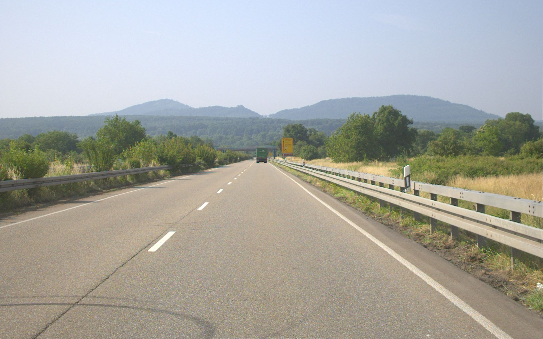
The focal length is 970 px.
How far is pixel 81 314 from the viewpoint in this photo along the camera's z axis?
9187mm

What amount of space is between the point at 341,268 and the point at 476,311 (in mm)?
3634

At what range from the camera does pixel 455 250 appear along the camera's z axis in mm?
16339

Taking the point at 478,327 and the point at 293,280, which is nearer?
the point at 478,327

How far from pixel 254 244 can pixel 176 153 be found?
59.6 metres

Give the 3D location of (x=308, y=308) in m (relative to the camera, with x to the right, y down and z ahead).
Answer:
(0.39, 1.41, 9.65)

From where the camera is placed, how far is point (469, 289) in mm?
10910

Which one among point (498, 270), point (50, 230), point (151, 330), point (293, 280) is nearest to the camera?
point (151, 330)

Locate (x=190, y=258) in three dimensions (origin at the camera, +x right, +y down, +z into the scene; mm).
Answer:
(-1164, 1337, 14183)

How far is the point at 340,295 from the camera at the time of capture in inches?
417

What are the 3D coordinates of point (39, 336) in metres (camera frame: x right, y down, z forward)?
(-1.94, 1.42, 8.14)

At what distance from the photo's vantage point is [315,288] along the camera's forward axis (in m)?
11.1

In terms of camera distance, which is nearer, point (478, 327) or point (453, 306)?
point (478, 327)

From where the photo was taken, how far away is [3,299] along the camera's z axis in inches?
397

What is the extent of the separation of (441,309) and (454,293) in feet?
3.52

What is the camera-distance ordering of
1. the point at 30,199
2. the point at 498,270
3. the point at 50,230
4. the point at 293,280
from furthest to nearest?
the point at 30,199 > the point at 50,230 > the point at 498,270 > the point at 293,280

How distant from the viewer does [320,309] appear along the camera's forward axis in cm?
958

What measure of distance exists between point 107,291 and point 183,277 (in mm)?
1479

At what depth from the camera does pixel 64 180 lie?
3396cm

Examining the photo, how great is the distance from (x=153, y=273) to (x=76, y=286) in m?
1.37

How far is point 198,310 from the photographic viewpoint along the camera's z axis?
9417mm

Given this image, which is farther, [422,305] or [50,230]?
[50,230]

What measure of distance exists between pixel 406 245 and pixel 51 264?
19.8ft
